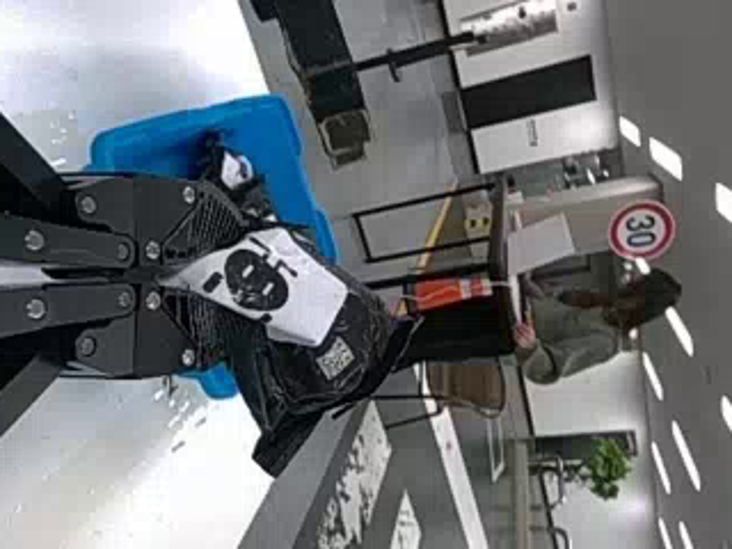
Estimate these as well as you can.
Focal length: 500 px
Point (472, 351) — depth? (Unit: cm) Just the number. 196.2
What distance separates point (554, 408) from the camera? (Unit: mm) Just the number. 7577
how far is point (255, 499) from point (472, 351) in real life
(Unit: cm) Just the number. 149.8
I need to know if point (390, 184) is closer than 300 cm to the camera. No.
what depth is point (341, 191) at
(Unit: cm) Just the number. 300.3
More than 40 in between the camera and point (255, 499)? No.
